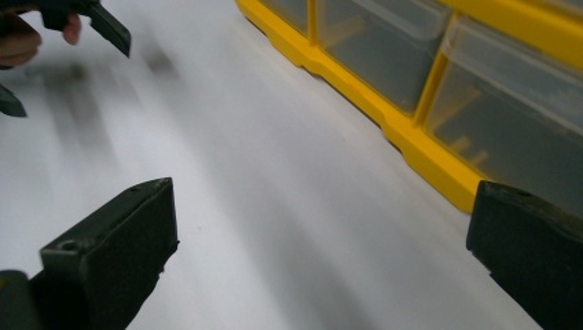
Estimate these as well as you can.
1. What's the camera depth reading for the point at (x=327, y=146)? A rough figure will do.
The image puts the point at (x=327, y=146) at a depth of 24 centimetres.
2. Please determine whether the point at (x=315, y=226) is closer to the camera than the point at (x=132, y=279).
nope
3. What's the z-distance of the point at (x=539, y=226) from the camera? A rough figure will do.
Looking through the camera, the point at (x=539, y=226) is about 7 centimetres away.
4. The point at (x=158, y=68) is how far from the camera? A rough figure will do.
In camera coordinates, the point at (x=158, y=68) has a depth of 31 centimetres.
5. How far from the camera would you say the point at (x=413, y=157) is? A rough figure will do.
The distance between the camera and the point at (x=413, y=157) comes out to 21 centimetres.
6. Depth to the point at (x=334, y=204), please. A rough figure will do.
Judging by eye, the point at (x=334, y=204) is 21 centimetres from the camera.
